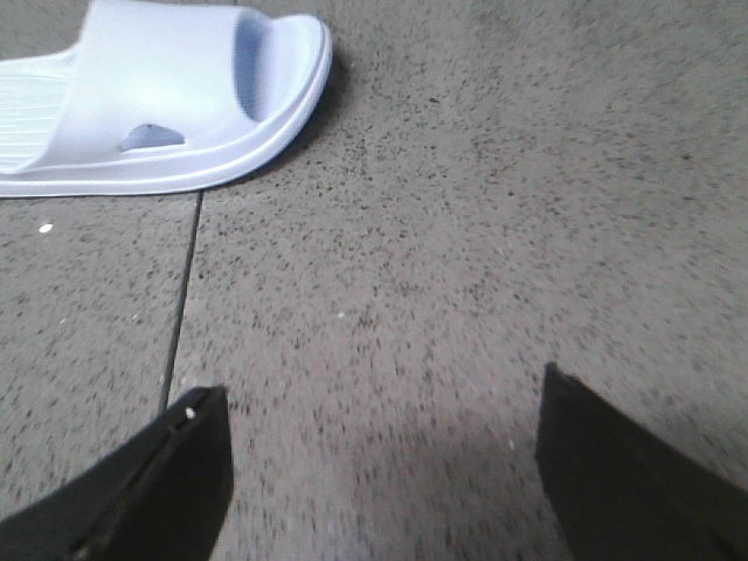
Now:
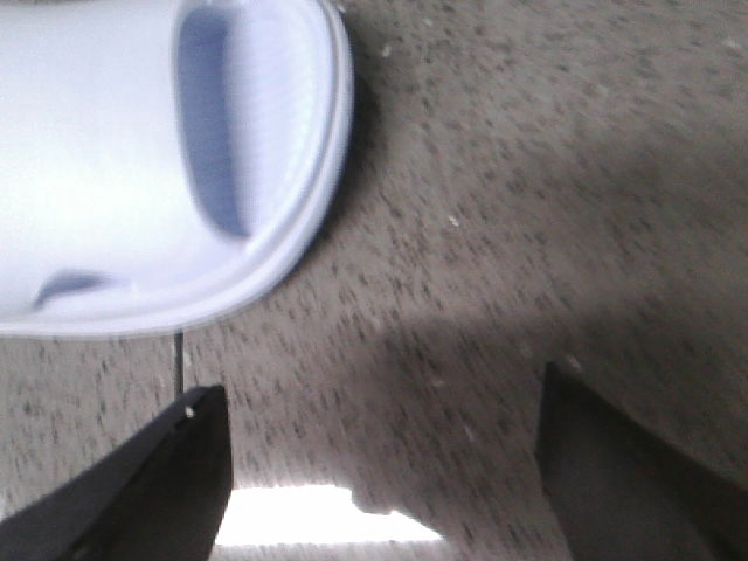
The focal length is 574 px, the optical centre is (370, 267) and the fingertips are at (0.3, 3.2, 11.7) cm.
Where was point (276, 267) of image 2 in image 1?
[274, 141]
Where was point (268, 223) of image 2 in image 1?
[274, 112]
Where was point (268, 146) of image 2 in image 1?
[278, 80]
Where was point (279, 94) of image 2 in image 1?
[288, 58]
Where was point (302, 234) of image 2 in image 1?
[293, 124]
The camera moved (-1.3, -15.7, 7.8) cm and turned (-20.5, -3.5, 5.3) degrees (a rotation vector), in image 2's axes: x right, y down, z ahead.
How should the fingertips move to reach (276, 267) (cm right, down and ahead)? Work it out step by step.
In image 1: (274, 141)
Lens distortion: small
With the camera's turn undone = (274, 141) rotated by (20.5, 3.5, -5.3) degrees = (274, -91)
Shift in y = -91 - 267 = -358 px
Pixels from centre = -91 - 267 = -358 px
Depth = (focal length * move down - pixels from centre * move ahead) / shift = (574 * (-15.7) - (-358) * 7.8) / (-358) = (-9011.8 - (-2792.4)) / (-358) = -6219.4 / (-358) = 17.4 cm
Right of the camera = (x - centre x) * depth / focal length = (276 - 370) * 17.4 / 574 = -2.8 cm
Down from the camera = (y - centre y) * depth / focal length = (267 - 267) * 17.4 / 574 = 0.0 cm
From the fingertips = (right, down, depth) - fingertips = (-2.8, 0.0, 17.4) - (0.3, 3.2, 11.7) = (-3.1, -3.2, 5.7) cm
Between the fingers? no
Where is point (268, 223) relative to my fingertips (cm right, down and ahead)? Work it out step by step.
In image 1: (274, 112)
Lens distortion: small
With the camera's turn undone = (274, 112) rotated by (20.5, 3.5, -5.3) degrees = (269, -130)
Shift in y = -130 - 223 = -353 px
Pixels from centre = -130 - 267 = -397 px
Depth = (focal length * move down - pixels from centre * move ahead) / shift = (574 * (-15.7) - (-397) * 7.8) / (-353) = (-9011.8 - (-3096.6)) / (-353) = -5915.2 / (-353) = 16.8 cm
Right of the camera = (x - centre x) * depth / focal length = (268 - 370) * 16.8 / 574 = -3.0 cm
Down from the camera = (y - centre y) * depth / focal length = (223 - 267) * 16.8 / 574 = -1.3 cm
From the fingertips = (right, down, depth) - fingertips = (-3.0, -1.3, 16.8) - (0.3, 3.2, 11.7) = (-3.3, -4.5, 5.1) cm
Between the fingers? no
